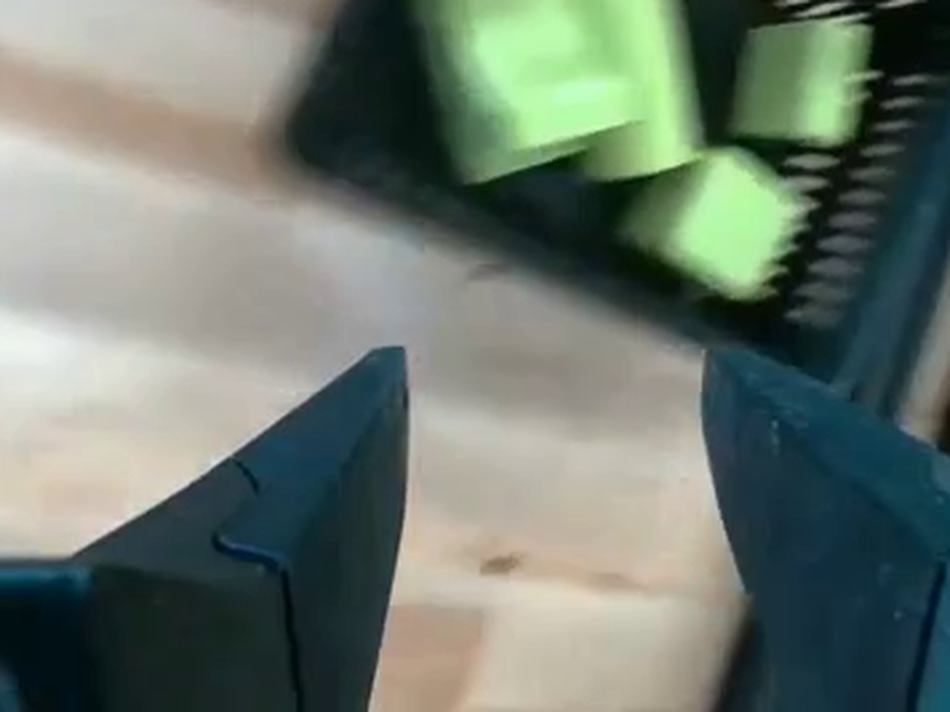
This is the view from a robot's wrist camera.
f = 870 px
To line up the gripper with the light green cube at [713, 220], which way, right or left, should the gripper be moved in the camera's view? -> Right
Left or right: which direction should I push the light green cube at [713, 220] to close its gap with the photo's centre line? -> Left
